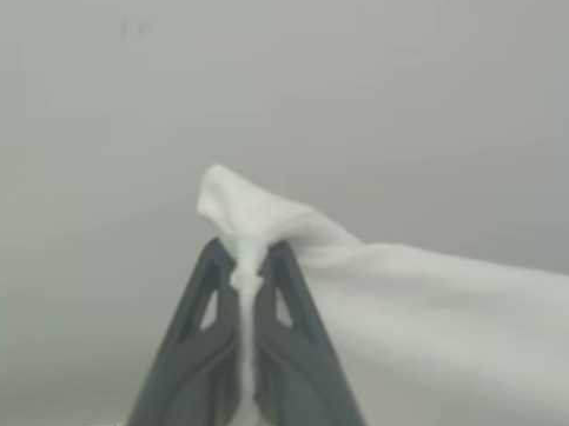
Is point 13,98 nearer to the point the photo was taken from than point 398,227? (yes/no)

yes

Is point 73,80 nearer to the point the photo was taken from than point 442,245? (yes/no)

yes

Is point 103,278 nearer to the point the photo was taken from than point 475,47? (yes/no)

no

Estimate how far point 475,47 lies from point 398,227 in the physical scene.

Estimated: 16.9 cm.

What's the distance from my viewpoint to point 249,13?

That's 40.9 cm.

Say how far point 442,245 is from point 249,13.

Just about 27.9 cm.

